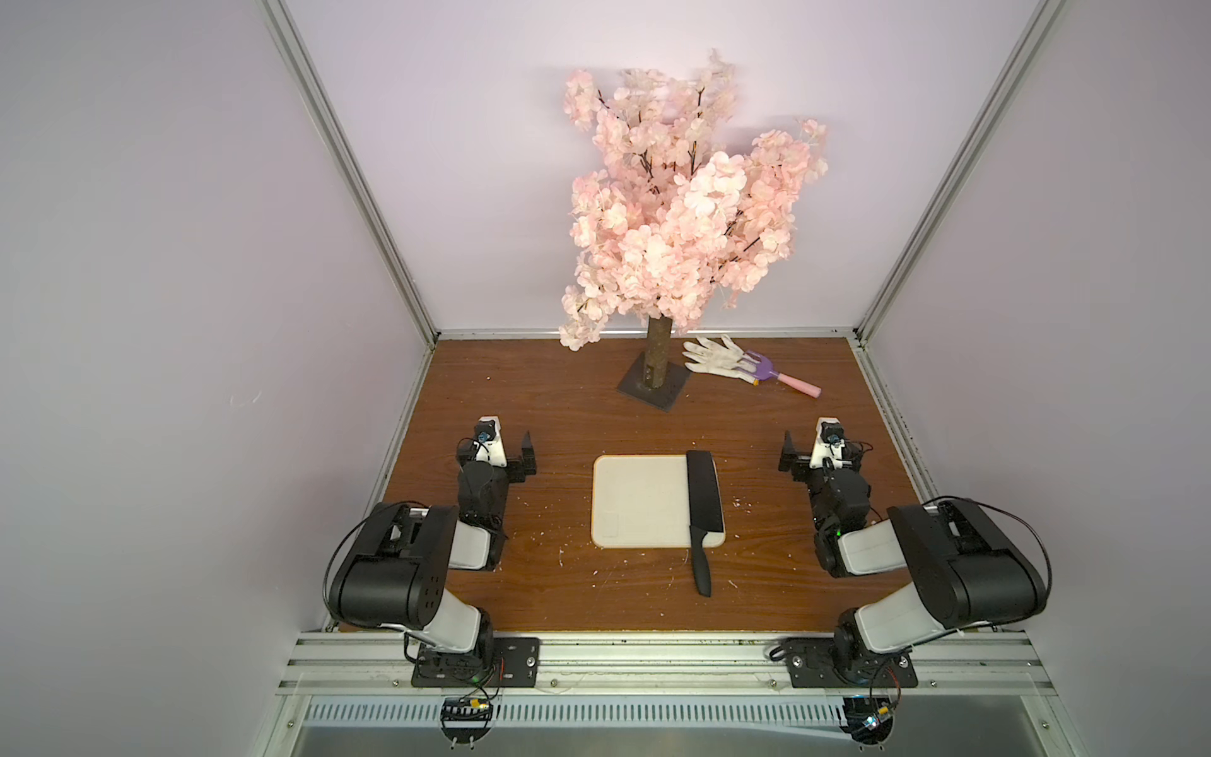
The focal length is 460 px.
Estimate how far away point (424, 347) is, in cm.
127.3
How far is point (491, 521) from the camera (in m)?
0.723
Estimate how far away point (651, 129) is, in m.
0.691
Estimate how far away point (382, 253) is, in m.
1.038
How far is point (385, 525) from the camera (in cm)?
50.2
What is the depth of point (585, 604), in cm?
81.5
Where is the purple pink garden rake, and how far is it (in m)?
(765, 370), 1.136 m
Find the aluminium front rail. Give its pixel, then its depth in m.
(981, 662), 0.753 m
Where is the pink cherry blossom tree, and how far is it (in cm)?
(668, 222), 61.7 cm
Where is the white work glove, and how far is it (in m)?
(702, 354), 1.187 m
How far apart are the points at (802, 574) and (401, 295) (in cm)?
108.3
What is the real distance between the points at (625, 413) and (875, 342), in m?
0.720
